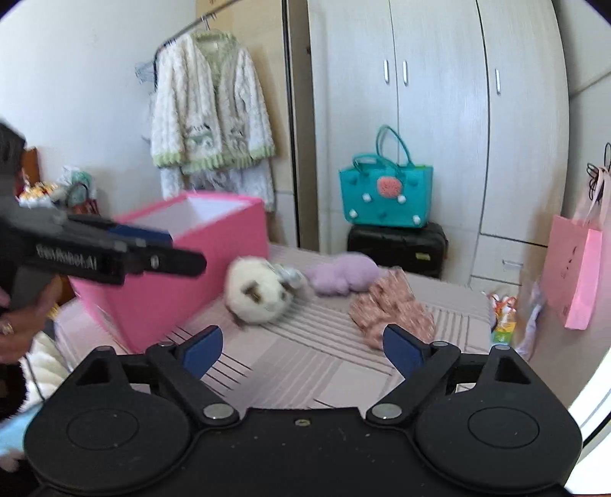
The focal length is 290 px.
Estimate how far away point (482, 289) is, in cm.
105.0
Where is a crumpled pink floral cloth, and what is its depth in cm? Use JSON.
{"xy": [390, 310], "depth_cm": 32.4}
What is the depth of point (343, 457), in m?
0.043
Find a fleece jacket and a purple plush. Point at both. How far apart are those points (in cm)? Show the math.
Fleece jacket: at (210, 115), depth ≈ 103.5 cm
Purple plush: at (340, 275), depth ≈ 38.3 cm
Difference across the image ≈ 77.7 cm
Depth difference = 103.5 - 38.3 = 65.2 cm
Total distance = sqrt(difference across the image^2 + depth difference^2) = sqrt(77.7^2 + 65.2^2) = 101.4 cm
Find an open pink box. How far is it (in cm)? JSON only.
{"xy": [214, 237], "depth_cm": 36.9}
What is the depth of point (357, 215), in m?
1.004
